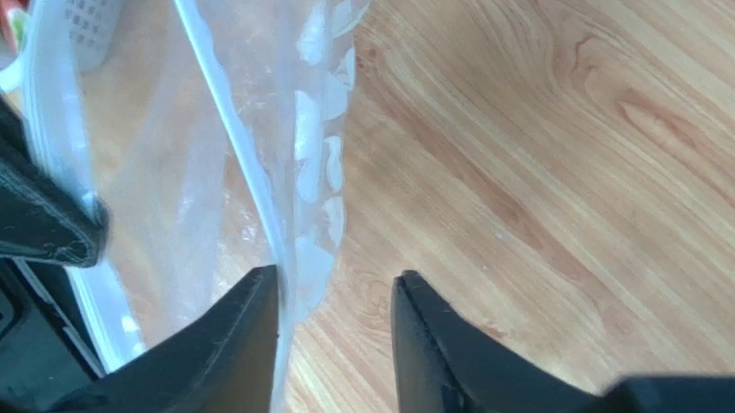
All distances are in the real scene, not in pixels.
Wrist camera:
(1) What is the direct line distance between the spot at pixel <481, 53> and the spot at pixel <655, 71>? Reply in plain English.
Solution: It's about 10.2 cm.
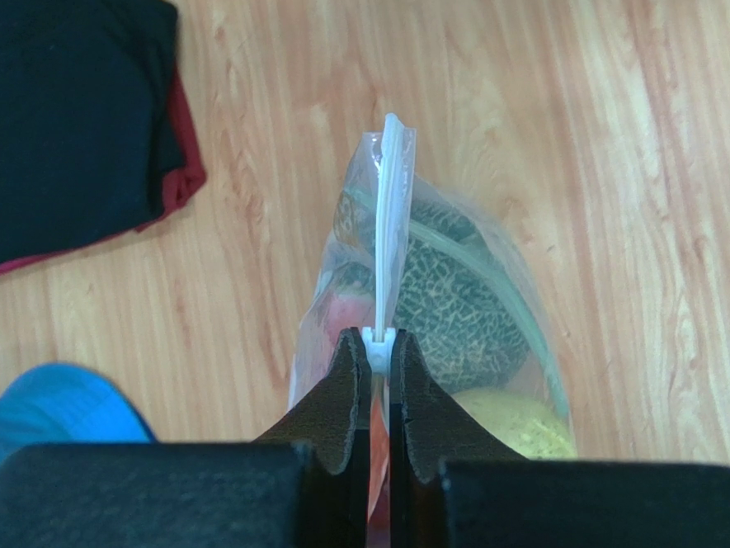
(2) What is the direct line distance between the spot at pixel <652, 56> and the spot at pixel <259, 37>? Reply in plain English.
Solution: It's about 28.9 cm.
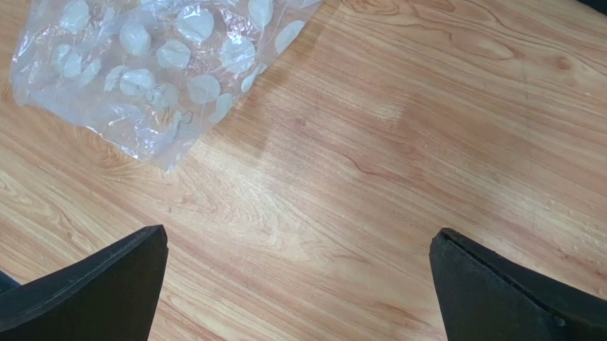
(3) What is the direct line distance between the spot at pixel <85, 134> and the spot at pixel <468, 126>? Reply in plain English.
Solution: It's about 32.7 cm.
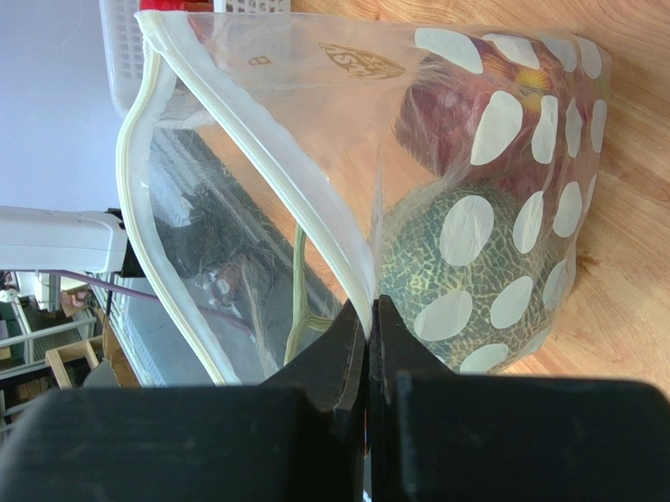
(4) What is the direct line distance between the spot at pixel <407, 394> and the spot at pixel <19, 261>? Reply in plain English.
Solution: It's about 51.6 cm.
